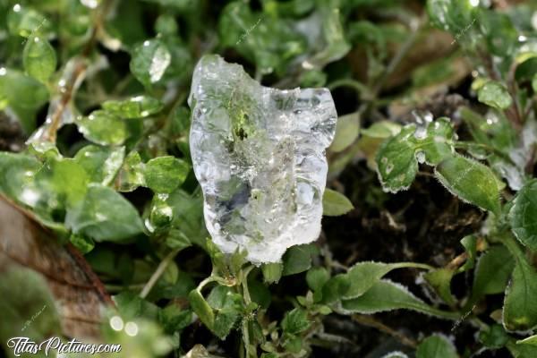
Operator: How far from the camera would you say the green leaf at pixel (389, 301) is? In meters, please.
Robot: About 0.165 meters
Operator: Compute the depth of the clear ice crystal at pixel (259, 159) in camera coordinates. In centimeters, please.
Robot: About 15.8 centimeters
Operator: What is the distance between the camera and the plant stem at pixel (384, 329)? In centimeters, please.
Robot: About 16.8 centimeters
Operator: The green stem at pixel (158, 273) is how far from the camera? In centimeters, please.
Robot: About 16.4 centimeters
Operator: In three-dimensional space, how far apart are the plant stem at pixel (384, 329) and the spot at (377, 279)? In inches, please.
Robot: About 0.4 inches
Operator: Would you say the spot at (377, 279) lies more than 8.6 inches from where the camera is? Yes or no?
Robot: No
